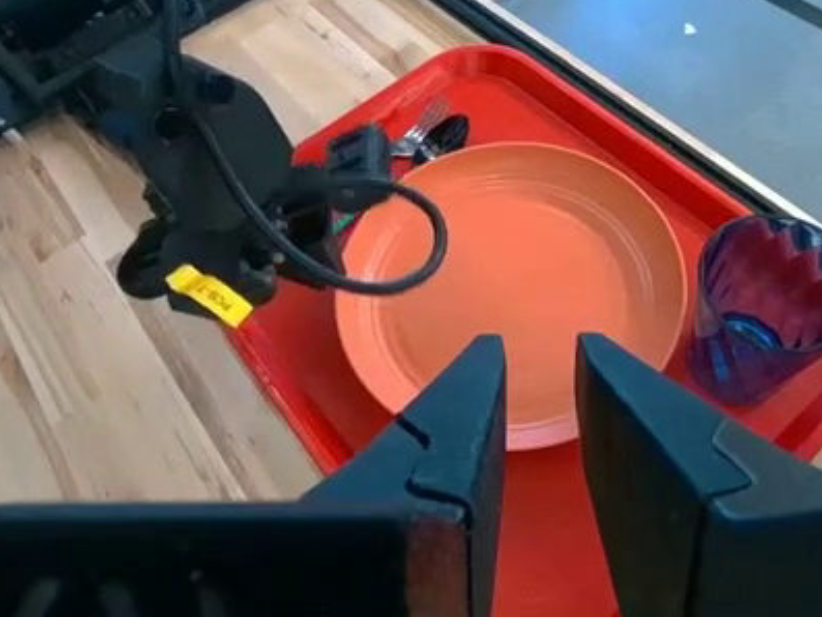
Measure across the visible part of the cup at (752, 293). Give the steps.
Physical size ≈ 8.8 cm
Endpoints: (710, 236), (805, 367)
Apparent size = sqrt((805 - 710)^2 + (367 - 236)^2) = 162 px
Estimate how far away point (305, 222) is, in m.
0.396
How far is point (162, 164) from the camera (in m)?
0.280
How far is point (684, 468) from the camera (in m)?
0.065
